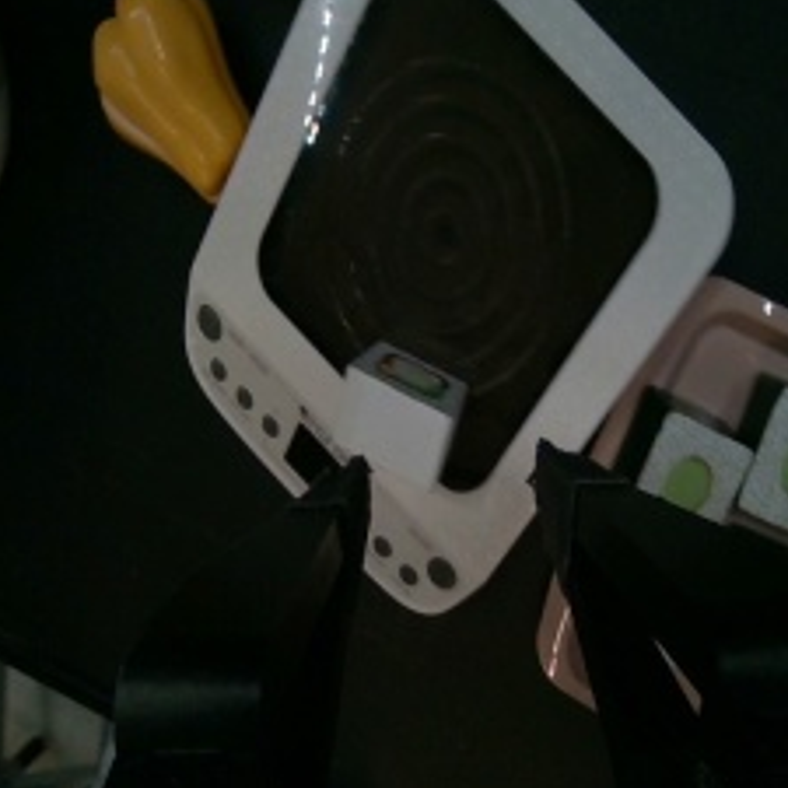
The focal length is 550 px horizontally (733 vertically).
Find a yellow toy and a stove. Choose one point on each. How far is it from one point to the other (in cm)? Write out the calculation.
Yellow toy: at (173, 92), depth ≈ 23.1 cm
Stove: at (464, 264), depth ≈ 22.9 cm
Offset in the image plane ≈ 13.5 cm
Depth offset = 23.1 - 22.9 = 0.2 cm
Straight-line distance = √(offset in the image plane² + depth offset²) = √(13.5² + 0.2²) = 13.5 cm
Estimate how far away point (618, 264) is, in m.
0.210
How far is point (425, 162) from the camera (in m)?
0.226
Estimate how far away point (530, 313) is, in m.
0.224
